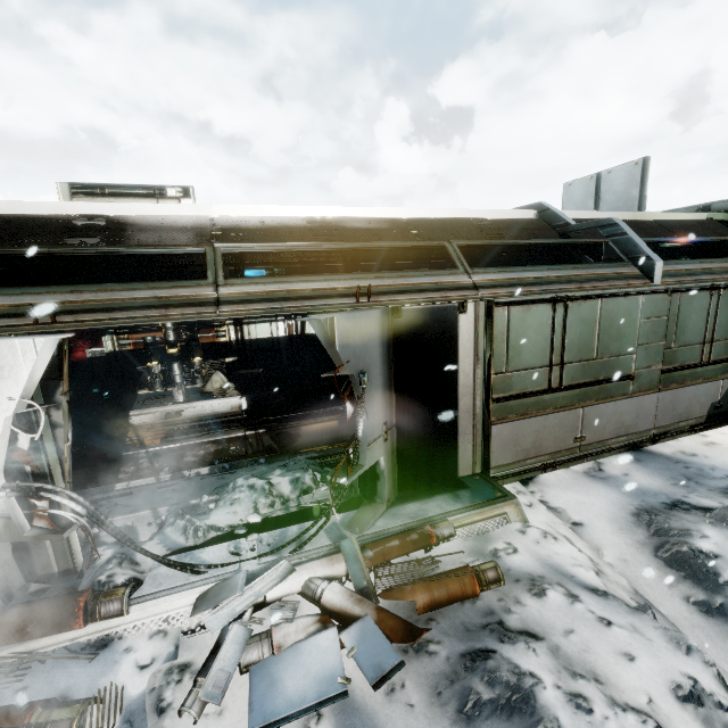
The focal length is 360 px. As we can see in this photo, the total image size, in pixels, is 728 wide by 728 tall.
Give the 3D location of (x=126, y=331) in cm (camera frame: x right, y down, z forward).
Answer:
(-726, -99, 1115)

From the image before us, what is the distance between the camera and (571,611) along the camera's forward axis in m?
3.36

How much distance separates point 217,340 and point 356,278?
27.5ft

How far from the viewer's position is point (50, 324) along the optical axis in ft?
12.3

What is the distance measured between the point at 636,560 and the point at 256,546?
4631mm

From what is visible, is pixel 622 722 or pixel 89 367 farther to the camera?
pixel 89 367

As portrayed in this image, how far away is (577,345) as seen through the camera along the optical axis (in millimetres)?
5723

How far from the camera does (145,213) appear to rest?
20.3 feet

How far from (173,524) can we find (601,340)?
6.82m

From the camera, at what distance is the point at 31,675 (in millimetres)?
3211

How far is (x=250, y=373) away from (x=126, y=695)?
8.80 metres

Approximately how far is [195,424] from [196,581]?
6.51m

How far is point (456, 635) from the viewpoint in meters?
3.31

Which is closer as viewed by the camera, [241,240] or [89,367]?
[241,240]

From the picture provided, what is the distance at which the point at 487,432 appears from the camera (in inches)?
220

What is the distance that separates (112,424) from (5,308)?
6.80m

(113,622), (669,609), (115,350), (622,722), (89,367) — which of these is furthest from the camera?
(89,367)

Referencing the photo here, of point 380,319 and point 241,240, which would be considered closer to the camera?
point 380,319

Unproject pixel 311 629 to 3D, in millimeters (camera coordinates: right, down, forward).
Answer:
(-484, 2430, 3330)

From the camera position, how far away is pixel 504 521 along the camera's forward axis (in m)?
4.91

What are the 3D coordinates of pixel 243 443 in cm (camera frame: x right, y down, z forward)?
(-278, 183, 843)

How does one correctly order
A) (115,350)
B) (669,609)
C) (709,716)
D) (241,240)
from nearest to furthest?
(709,716) < (669,609) < (241,240) < (115,350)

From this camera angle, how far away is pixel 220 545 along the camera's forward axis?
174 inches
